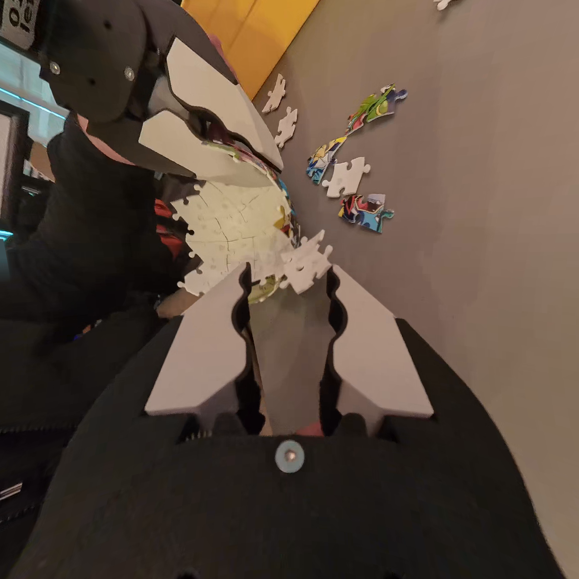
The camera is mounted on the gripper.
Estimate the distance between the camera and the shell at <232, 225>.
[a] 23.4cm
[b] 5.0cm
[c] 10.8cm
a
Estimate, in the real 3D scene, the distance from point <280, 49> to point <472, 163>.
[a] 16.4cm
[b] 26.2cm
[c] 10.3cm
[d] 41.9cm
b
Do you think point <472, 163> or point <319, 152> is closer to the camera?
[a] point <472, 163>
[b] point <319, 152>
a
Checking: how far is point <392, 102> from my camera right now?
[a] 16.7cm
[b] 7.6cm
a
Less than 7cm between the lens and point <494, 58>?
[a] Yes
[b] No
b
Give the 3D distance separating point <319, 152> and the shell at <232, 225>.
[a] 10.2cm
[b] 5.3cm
a
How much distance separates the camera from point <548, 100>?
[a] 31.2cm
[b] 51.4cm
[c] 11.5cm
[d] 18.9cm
c
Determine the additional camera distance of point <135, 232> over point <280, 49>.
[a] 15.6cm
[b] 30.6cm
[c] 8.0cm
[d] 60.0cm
c
